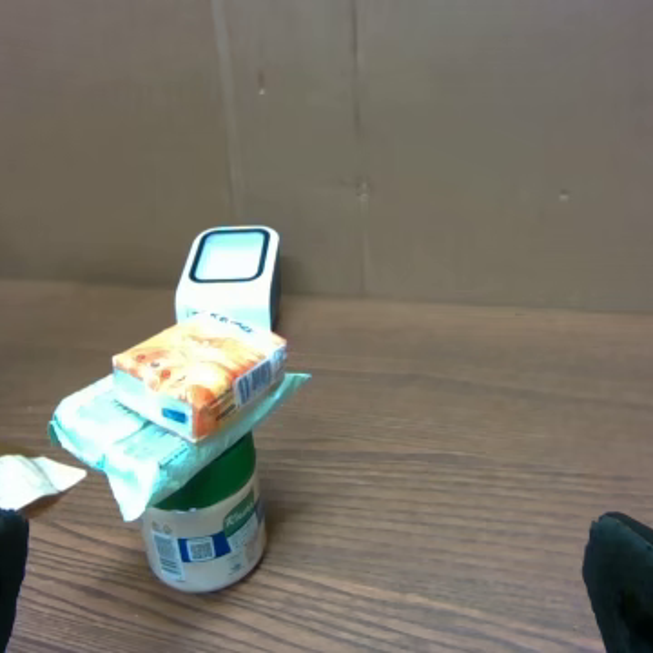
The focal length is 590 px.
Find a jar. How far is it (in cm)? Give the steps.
Location: (205, 523)
Edges: (154, 573), (259, 495)
Apparent size = √((259 − 154)² + (573 − 495)²) = 131 px
Physical size ≈ 6.9 cm
Depth = focal length × physical size / apparent size = 590 × 6.9 / 131 = 31.1 cm
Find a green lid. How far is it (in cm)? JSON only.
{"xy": [225, 474], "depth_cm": 28.9}
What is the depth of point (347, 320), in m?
0.61
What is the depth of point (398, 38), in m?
0.54
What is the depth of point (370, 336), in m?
0.57
